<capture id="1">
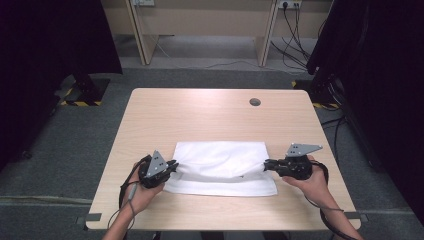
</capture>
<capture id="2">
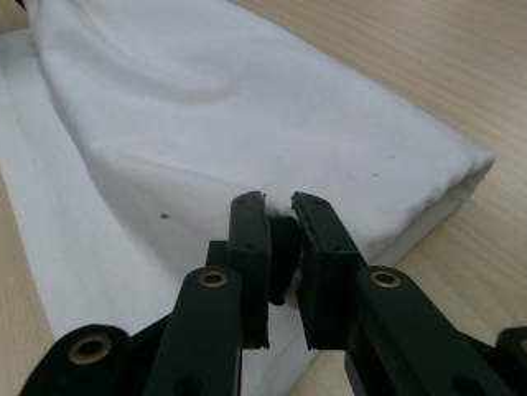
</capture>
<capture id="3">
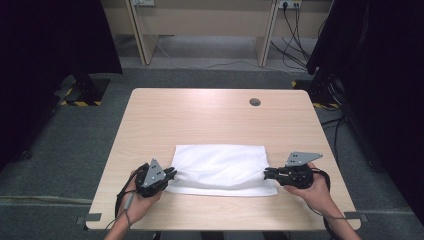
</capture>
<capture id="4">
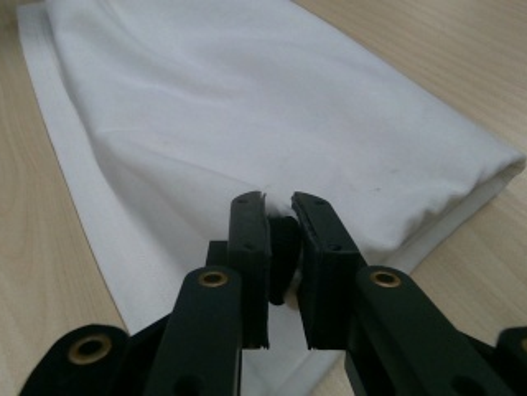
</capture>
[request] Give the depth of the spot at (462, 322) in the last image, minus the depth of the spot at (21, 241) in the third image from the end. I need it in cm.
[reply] -3.2
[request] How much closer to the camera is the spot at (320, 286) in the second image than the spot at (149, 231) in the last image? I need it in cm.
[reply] 8.6
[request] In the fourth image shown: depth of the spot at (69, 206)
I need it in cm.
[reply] 17.5
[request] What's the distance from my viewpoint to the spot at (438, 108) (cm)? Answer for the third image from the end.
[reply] 22.1
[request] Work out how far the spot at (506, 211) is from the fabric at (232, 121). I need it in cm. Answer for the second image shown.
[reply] 13.8
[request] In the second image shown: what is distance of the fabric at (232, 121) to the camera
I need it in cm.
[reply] 18.1
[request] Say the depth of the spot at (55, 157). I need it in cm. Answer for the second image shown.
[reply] 20.7
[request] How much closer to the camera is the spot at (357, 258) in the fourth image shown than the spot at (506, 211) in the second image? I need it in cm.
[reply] 9.9
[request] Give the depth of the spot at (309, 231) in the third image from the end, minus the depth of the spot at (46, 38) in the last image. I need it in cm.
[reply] -18.6
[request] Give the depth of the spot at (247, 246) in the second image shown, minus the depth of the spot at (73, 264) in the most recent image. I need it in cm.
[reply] -7.9
